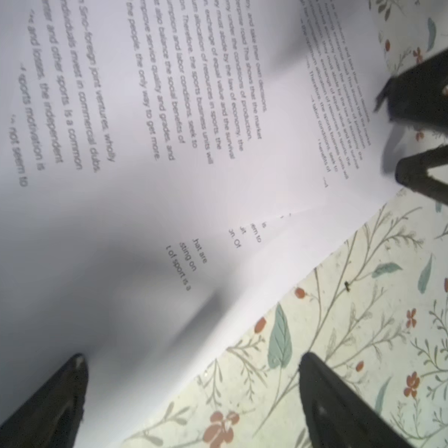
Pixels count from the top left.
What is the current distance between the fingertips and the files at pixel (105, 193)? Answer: about 7.1 centimeters
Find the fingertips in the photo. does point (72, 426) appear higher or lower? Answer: lower
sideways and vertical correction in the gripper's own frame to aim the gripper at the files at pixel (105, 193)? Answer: left by 3.4 centimeters, up by 5.2 centimeters
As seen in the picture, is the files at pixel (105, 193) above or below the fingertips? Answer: above
